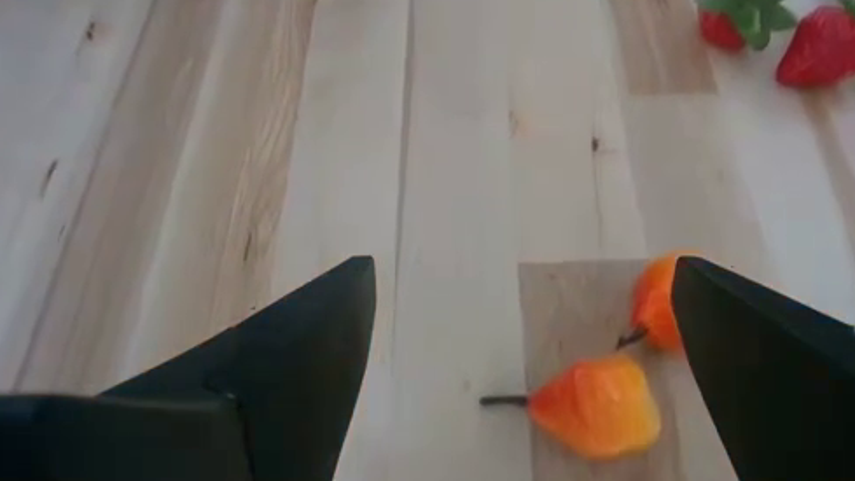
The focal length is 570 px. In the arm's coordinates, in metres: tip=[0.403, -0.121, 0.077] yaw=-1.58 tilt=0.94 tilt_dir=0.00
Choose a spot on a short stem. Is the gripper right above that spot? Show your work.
Short stem: pixel (497, 401)
Spot straight below the gripper: (519, 390)
Error right in the image: about -0.007 m
Error up in the image: about -0.003 m
Image right, in the arm's axes = (cos(yaw), sin(yaw)) = (cos(-1.58), sin(-1.58)) = (-0.009, -1.000)
Image up, in the arm's axes = (-sin(yaw), cos(yaw)) = (1.000, -0.009)
Move = error right * image right + error up * image up = -0.007 * (-0.009, -1.000) + (-0.003) * (1.000, -0.009) = (-0.003, 0.007) m
Target = tip + move = (0.403, -0.121) + (-0.003, 0.007) = (0.400, -0.114) m
Length of the move = sqrt((-0.003)^2 + 0.007^2) = 0.008 m
Lined up (within 0.02 m)? 0.008 < 0.02, so yes
